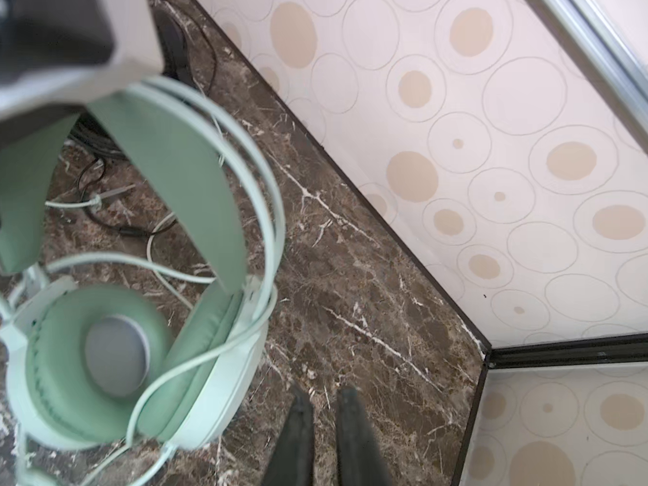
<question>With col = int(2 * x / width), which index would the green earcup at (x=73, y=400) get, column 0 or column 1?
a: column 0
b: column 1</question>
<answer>a</answer>
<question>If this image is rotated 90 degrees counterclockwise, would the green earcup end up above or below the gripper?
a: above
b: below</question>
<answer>b</answer>
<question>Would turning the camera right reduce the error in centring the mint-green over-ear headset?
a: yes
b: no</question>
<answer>b</answer>
